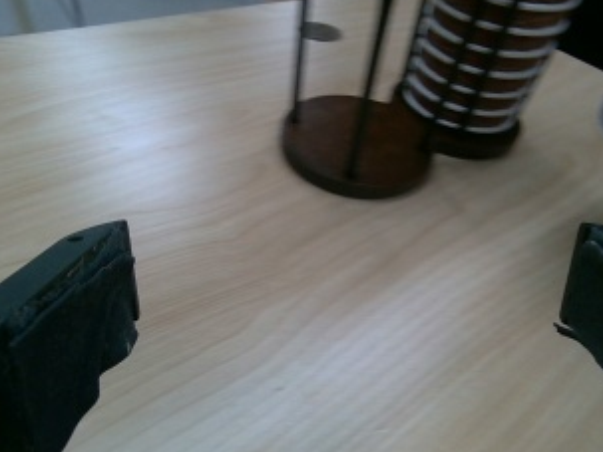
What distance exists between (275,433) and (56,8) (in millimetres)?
1552

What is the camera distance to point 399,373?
0.631 feet

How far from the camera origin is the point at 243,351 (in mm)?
191

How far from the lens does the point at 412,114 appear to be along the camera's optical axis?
0.33 meters

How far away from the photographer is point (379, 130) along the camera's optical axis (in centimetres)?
30.8

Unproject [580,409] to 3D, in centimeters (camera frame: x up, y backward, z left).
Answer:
(-8.2, -19.0, -12.5)

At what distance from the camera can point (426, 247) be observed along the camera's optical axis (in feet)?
0.82

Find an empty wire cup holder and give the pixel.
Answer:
(357, 140)

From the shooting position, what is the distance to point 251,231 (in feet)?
0.80

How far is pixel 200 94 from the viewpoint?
33.8 cm

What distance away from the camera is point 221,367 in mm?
185

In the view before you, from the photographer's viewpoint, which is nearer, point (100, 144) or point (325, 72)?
point (100, 144)

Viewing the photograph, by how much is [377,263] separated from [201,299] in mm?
95

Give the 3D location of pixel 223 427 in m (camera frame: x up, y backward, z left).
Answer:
(-0.079, -0.168, 0.030)

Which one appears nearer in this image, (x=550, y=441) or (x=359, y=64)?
(x=550, y=441)

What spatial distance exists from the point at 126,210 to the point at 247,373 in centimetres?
11.9

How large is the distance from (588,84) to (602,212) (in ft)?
0.73

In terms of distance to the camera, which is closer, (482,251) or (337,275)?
(337,275)
